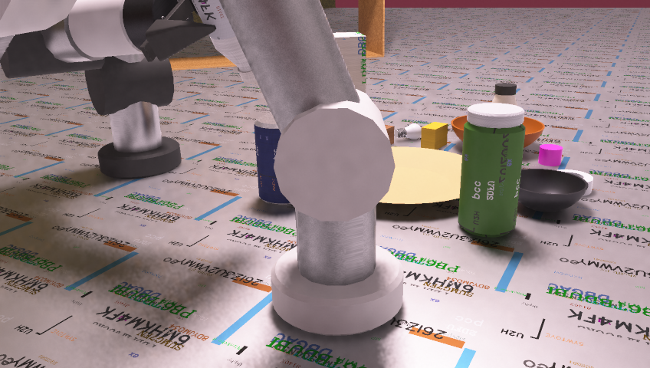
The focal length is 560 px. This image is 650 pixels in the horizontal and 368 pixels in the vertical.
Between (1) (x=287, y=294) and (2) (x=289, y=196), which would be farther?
(1) (x=287, y=294)

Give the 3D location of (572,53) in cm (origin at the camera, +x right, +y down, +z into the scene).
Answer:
(90.8, -47.8, 204.1)

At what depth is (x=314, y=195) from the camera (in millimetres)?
427

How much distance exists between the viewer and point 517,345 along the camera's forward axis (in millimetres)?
445

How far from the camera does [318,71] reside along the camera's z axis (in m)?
0.41

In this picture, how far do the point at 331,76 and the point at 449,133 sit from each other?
0.67 meters

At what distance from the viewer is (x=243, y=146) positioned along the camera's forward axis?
1003 mm

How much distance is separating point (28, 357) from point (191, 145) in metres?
0.61

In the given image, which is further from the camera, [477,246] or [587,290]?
[477,246]

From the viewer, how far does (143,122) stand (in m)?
0.85

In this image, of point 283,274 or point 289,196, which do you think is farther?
point 283,274

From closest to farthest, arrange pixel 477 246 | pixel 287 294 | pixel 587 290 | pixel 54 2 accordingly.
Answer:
pixel 54 2, pixel 287 294, pixel 587 290, pixel 477 246

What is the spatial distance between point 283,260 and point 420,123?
676 mm

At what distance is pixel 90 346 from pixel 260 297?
0.15 m

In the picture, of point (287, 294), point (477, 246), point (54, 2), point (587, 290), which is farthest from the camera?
point (477, 246)

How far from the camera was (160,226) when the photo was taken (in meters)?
0.68

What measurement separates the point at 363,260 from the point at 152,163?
1.599ft

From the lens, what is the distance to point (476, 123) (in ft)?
1.95

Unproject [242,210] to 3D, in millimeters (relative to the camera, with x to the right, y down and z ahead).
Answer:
(-107, 34, 722)

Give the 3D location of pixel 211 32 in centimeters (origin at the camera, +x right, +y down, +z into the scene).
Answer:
(-11.1, -14.7, 54.1)

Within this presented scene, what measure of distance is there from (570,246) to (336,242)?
296 millimetres

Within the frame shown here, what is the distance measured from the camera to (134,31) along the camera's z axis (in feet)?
1.87

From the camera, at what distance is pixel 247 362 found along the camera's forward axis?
434 millimetres
